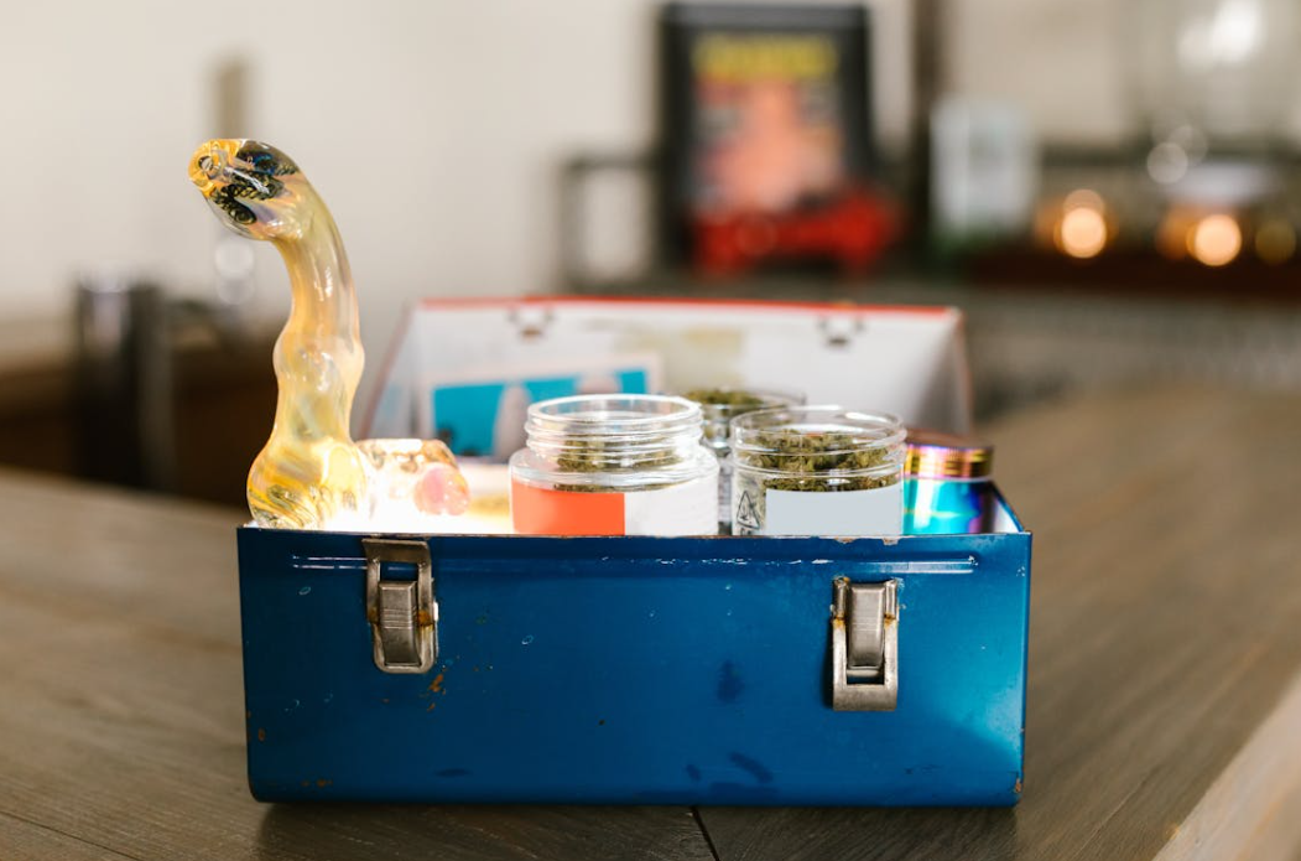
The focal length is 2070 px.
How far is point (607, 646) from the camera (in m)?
0.694
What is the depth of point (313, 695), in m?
0.698
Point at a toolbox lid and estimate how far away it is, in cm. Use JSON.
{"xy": [661, 353], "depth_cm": 91.5}
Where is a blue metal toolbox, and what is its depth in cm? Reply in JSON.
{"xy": [635, 667], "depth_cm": 69.5}
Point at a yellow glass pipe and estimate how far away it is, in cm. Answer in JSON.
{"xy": [312, 356], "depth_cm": 71.4}
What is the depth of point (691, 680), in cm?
69.6
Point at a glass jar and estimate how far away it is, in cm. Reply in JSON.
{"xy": [614, 467], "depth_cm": 70.1}
